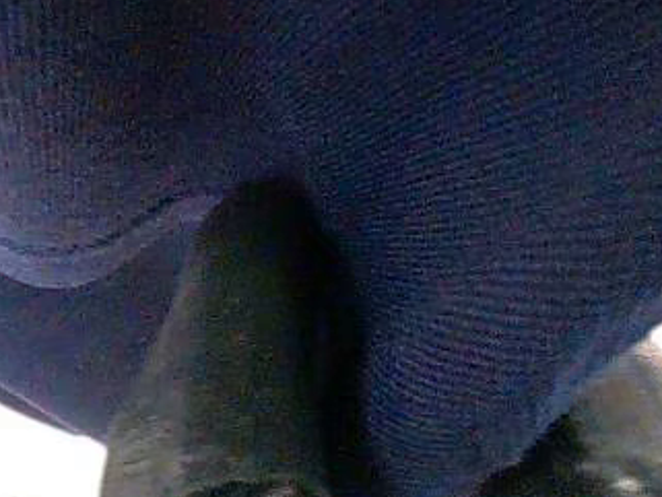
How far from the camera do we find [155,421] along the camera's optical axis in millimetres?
60

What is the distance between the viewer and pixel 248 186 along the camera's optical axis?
88 millimetres

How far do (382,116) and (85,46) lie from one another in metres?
0.026

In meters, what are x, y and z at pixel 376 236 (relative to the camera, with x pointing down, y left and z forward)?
(-0.001, -0.004, 0.071)

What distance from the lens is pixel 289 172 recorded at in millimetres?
85

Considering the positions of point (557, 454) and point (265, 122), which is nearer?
point (557, 454)

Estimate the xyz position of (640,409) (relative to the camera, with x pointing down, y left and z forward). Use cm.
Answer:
(1.2, -2.3, 6.4)

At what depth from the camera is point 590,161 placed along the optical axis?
5.7 centimetres

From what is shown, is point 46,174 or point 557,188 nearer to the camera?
point 557,188

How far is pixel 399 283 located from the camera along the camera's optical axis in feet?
0.222

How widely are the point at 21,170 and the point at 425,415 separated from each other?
0.048 m

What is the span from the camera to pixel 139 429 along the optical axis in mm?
61

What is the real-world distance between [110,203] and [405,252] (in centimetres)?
4.3

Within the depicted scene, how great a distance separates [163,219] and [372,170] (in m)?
0.040

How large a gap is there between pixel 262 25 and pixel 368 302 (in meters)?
0.026

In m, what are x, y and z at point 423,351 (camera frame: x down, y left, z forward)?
(0.008, -0.007, 0.064)

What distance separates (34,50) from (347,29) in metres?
0.026

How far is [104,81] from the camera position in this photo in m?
0.074

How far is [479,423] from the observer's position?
0.063m

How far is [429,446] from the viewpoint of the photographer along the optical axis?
6.5cm

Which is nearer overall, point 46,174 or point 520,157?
point 520,157
